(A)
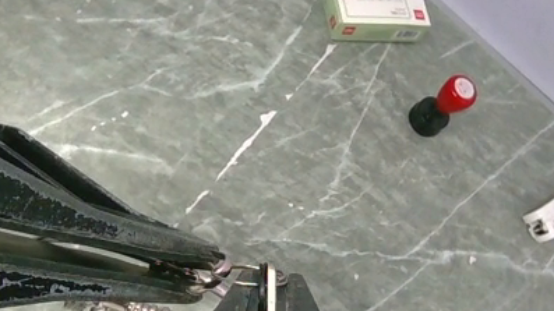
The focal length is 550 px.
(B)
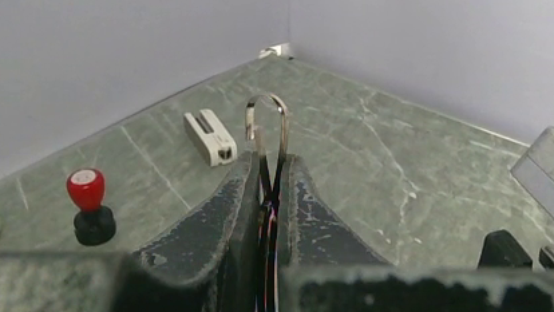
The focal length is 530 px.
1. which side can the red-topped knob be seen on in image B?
left
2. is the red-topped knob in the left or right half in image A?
right
